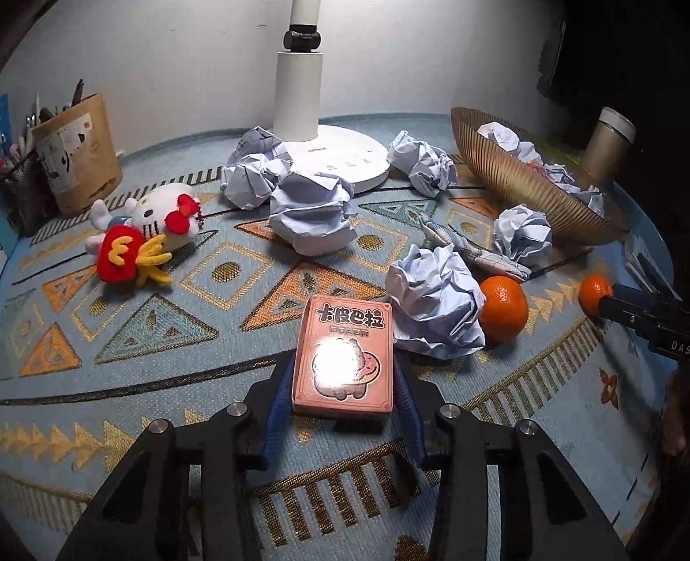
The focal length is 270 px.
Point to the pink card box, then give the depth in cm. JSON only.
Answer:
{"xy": [345, 352], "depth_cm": 11.2}

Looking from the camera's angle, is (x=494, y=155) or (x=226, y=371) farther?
(x=494, y=155)

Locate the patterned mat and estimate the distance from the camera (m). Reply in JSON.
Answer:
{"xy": [125, 392], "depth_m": 0.099}

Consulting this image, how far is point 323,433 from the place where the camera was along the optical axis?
4.20 inches

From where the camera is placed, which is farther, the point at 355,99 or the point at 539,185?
the point at 355,99

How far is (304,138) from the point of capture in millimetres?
257

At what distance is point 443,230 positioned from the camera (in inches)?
6.15

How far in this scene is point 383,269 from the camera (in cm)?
17.5

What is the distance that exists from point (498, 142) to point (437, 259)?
257 millimetres

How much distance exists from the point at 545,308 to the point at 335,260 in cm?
17.0

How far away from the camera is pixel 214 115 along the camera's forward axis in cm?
26.2

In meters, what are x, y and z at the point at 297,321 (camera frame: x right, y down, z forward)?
(-0.026, 0.022, 0.143)

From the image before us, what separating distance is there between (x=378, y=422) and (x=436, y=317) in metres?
0.06

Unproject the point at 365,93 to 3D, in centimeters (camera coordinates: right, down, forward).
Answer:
(3.0, -25.8, 31.0)

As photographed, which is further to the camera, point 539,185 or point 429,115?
point 429,115

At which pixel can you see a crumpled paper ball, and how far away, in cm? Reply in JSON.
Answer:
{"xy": [436, 303], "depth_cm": 11.3}

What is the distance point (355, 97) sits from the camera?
31.0 cm

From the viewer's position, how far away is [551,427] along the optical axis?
0.11 meters

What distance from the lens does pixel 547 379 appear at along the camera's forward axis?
0.434 ft

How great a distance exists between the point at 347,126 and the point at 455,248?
0.26 meters
